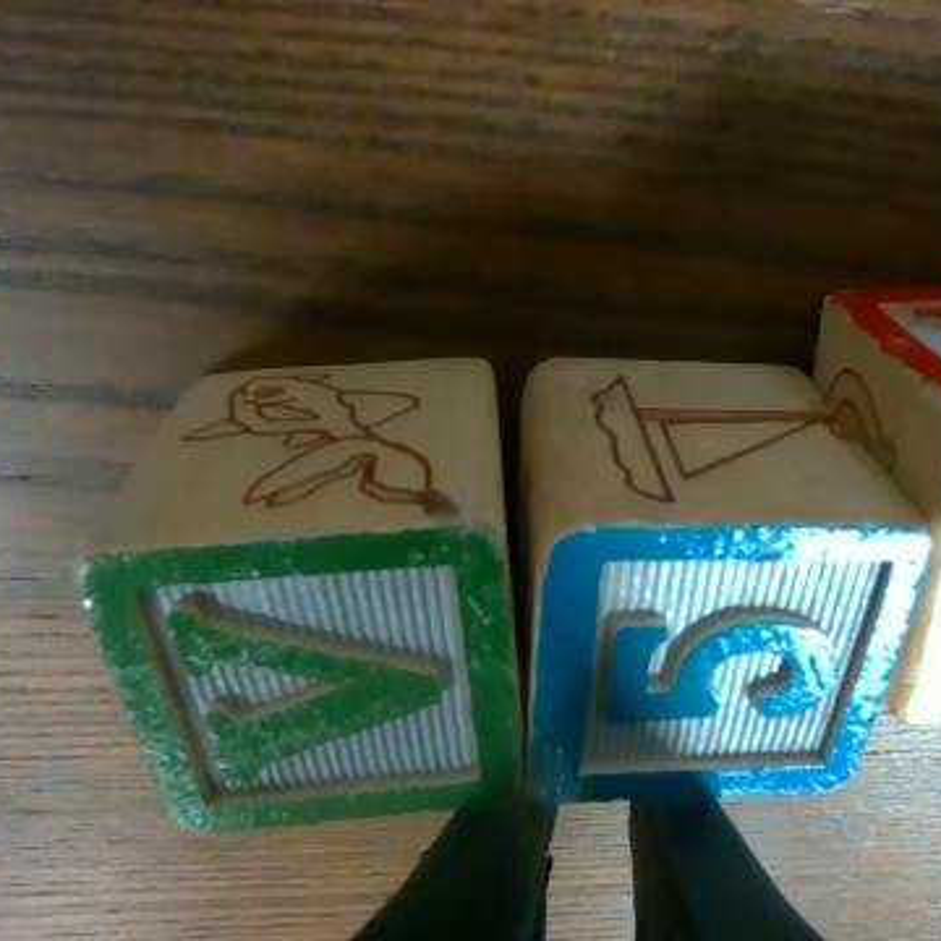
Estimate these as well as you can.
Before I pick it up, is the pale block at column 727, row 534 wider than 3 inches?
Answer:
Nope
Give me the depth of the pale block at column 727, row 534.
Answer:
Approx. 2.3 inches
